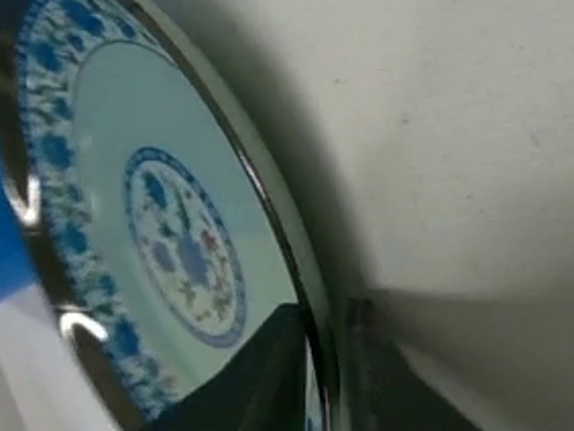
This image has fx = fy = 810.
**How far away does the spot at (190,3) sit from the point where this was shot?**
The camera is 17.7 cm from the spot at (190,3).

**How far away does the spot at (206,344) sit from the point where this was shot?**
The camera is 21.2 cm from the spot at (206,344).

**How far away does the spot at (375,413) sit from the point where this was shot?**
The camera is 9.0 cm from the spot at (375,413).

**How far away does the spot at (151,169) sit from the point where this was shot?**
The camera is 20.0 cm from the spot at (151,169).

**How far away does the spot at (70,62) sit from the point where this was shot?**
The camera is 20.4 cm from the spot at (70,62).

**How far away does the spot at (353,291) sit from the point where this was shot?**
The camera is 16.1 cm from the spot at (353,291).

